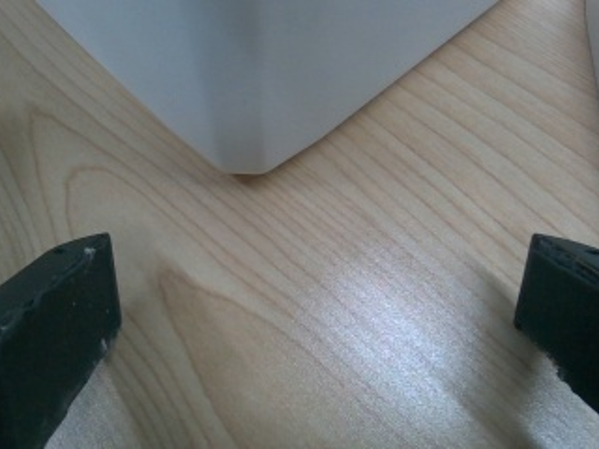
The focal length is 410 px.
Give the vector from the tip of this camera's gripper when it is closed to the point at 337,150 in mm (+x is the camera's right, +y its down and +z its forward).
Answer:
(8, -28, 8)

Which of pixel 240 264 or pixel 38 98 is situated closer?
pixel 240 264

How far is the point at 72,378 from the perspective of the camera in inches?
2.65

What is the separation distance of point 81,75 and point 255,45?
0.094 meters

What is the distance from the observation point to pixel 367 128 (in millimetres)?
124

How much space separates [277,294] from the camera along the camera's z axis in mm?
101

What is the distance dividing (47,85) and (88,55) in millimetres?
17

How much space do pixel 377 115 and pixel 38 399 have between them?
110 millimetres

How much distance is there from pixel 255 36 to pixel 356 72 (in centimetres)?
3.6

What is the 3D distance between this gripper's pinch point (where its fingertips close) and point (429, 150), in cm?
4.6

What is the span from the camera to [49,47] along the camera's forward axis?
0.135 m

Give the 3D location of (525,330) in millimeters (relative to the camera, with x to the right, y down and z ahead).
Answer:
(46, 22, 85)

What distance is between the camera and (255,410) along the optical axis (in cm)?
8.9

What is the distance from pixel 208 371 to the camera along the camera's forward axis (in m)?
0.092

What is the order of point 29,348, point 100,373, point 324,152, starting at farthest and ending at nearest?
point 324,152 → point 100,373 → point 29,348

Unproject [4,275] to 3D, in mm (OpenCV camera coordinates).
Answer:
(-75, 13, 99)

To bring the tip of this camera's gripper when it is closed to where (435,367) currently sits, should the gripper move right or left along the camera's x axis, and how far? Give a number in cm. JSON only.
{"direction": "right", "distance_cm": 2.8}

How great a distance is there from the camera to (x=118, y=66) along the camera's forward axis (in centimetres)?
10.4

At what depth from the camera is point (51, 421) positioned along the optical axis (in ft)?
0.205

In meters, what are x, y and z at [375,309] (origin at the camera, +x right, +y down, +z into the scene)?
(0.018, 0.021, 0.100)

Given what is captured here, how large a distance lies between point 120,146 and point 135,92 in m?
0.017

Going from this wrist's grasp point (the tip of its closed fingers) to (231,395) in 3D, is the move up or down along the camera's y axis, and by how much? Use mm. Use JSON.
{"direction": "down", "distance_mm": 32}

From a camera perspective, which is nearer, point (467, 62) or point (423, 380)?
point (423, 380)

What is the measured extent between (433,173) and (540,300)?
4.9cm

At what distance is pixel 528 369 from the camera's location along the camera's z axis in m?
0.095

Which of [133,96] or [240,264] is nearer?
[240,264]

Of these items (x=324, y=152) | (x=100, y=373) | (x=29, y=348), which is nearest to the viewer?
(x=29, y=348)
